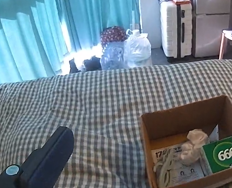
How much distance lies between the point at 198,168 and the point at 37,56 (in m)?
1.462

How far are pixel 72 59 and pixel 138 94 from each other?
169.7 cm

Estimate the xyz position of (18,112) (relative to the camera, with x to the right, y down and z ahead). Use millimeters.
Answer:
(-362, 74, 664)

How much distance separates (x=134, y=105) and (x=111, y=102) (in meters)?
0.075

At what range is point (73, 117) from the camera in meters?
0.614

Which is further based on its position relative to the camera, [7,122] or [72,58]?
[72,58]

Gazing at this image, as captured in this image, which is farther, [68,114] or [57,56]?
[57,56]

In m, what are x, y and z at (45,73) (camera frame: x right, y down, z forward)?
(-0.618, -0.163, 1.640)

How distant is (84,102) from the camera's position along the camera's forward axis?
65.1 cm

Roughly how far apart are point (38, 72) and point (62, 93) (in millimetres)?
954

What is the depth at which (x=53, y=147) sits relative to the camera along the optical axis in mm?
92

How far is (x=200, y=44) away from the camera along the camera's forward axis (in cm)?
190.8

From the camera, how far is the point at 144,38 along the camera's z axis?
5.740 ft

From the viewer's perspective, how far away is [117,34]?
7.021 feet

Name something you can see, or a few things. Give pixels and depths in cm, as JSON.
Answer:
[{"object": "white suitcase", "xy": [176, 31], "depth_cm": 180.4}, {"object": "bed", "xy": [97, 103], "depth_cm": 63.8}, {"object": "printed flat packet", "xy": [180, 169], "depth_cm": 42.0}, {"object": "cardboard box", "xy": [186, 125], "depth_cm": 47.7}, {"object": "pale looped strap", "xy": [164, 169], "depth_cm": 40.2}, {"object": "small fridge", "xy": [211, 23], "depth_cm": 176.1}]

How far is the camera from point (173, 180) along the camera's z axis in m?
0.407

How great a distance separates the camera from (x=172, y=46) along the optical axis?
1917 millimetres

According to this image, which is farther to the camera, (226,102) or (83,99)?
(83,99)
